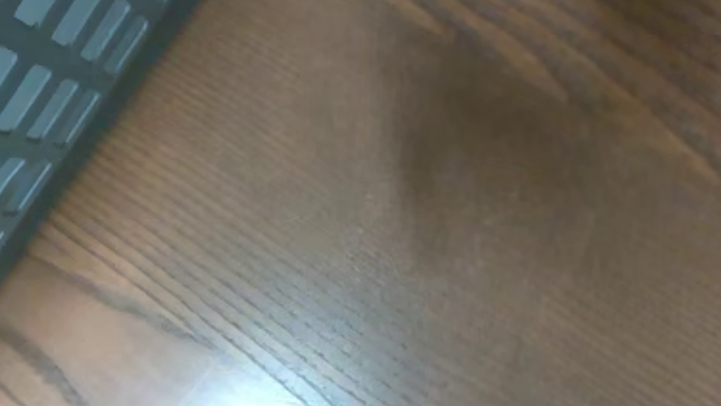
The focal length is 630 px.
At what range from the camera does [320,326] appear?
0.290m

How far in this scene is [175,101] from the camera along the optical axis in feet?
1.000

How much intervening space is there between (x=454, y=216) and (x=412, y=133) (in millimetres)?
43

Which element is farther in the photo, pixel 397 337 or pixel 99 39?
pixel 397 337

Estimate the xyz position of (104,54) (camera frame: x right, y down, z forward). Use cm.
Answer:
(-10.2, -5.9, 24.6)

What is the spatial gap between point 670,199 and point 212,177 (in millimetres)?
208

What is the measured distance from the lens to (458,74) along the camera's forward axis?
0.298 metres

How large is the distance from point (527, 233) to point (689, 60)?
0.335ft

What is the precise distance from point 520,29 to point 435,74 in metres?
0.042

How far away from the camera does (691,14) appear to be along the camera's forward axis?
0.294 metres

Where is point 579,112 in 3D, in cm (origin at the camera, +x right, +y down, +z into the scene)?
(9.7, -4.0, 29.3)

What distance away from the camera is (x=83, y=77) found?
0.793ft

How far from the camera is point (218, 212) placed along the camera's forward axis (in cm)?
29.9

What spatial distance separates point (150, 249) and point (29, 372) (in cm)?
9.1

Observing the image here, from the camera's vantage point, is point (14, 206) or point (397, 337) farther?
point (397, 337)

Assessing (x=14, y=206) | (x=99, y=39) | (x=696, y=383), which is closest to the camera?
(x=99, y=39)

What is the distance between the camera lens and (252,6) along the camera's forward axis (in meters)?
0.307

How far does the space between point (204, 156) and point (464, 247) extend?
0.131 m

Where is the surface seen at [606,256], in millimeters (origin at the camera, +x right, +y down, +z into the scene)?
(108, 25, 286)

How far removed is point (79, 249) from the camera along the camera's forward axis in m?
0.301

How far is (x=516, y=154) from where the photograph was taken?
0.960 ft

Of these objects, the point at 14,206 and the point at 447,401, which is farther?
the point at 447,401

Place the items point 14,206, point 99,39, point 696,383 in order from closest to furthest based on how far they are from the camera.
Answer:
point 99,39 < point 14,206 < point 696,383
